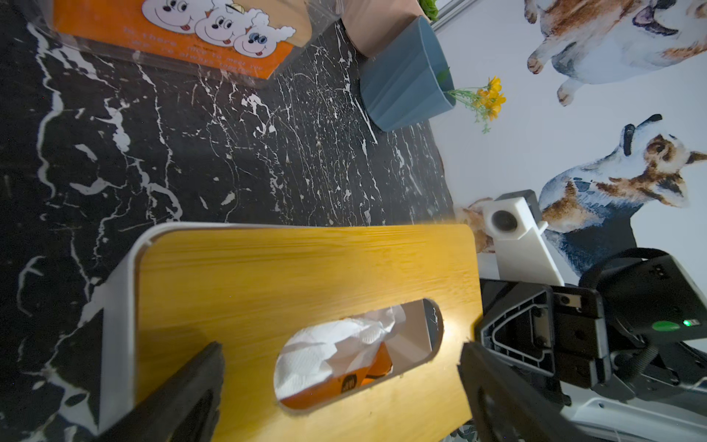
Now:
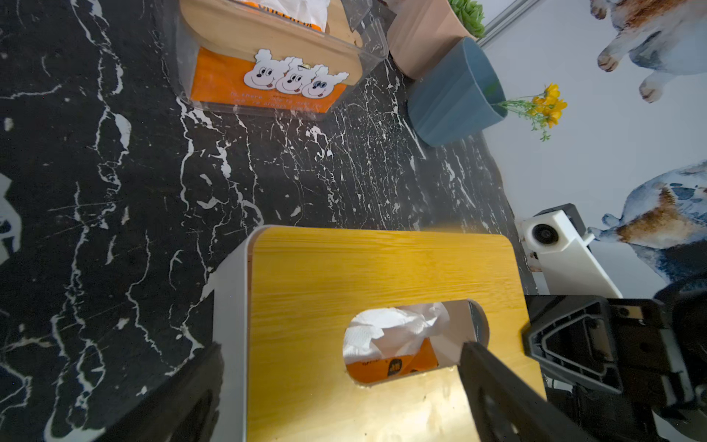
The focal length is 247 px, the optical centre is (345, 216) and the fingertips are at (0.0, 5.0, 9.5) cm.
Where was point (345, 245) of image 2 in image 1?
[282, 250]
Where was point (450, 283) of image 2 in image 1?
[406, 283]
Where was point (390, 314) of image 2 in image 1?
[345, 326]
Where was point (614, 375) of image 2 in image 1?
[549, 360]
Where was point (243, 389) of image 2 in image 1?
out of view
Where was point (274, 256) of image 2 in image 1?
[176, 273]
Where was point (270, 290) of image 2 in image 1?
[168, 321]
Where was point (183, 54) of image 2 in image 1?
out of view
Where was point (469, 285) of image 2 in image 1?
[427, 283]
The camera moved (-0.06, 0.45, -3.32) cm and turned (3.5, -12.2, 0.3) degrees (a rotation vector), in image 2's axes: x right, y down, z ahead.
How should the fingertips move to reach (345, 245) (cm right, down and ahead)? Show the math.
In image 1: (282, 250)
Lens distortion: small
Without the rotation = (282, 250) rotated by (-3.5, 12.2, -0.3) degrees = (336, 264)
Shift in y = 264 − 245 = 19 px
Pixels from centre = 264 − 216 = 48 px
Depth = (focal length × move down − pixels from centre × move ahead) ÷ shift = (247 × 0.45 − 48 × (-3.32)) ÷ 19 = (111.15 − (-159.36)) ÷ 19 = 270.51 ÷ 19 = 14.2 cm
Right of the camera = (x − centre x) × depth ÷ focal length = (345 − 345) × 14.2 ÷ 247 = 0.0 cm
Down from the camera = (y − centre y) × depth ÷ focal length = (245 − 216) × 14.2 ÷ 247 = 1.7 cm
Offset = (right, down, depth) − fingertips = (0.0, 1.7, 14.2) − (0.0, 5.0, 9.5) = (0.0, -3.3, 4.7) cm
Between the fingers? no
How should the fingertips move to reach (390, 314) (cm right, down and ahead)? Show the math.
In image 1: (345, 326)
Lens distortion: small
Without the rotation = (345, 326) rotated by (-3.5, 12.2, -0.3) degrees = (400, 347)
Shift in y = 347 − 314 = 33 px
Pixels from centre = 347 − 216 = 131 px
Depth = (focal length × move down − pixels from centre × move ahead) ÷ shift = (247 × 0.45 − 131 × (-3.32)) ÷ 33 = (111.15 − (-434.92)) ÷ 33 = 546.07 ÷ 33 = 16.5 cm
Right of the camera ≈ 3.0 cm
Down from the camera ≈ 6.2 cm
Offset = (right, down, depth) − fingertips = (3.0, 6.2, 16.5) − (0.0, 5.0, 9.5) = (3.0, 1.2, 7.0) cm
Between the fingers? no
